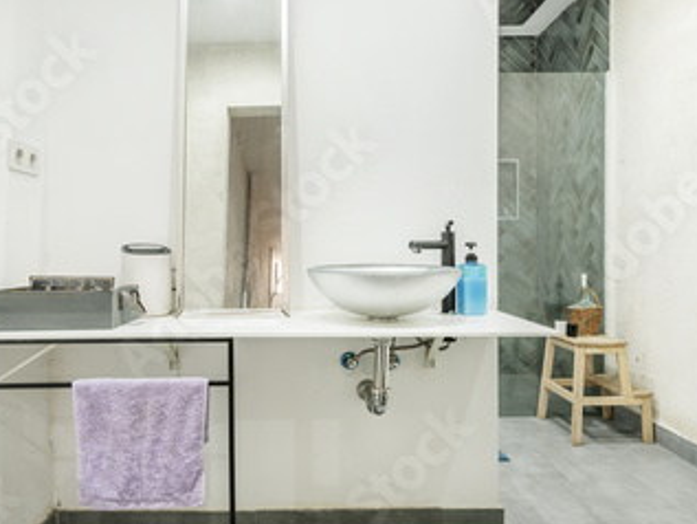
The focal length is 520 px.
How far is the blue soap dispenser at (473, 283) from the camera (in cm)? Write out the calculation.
Edge pixels: (472, 241), (471, 315)
Actual size: about 23.7 cm
Apparent size = sqrt((472 - 471)^2 + (315 - 241)^2) = 74 px
Distance = focal length * actual size / apparent size = 520 * 23.7 / 74 = 166.5 cm
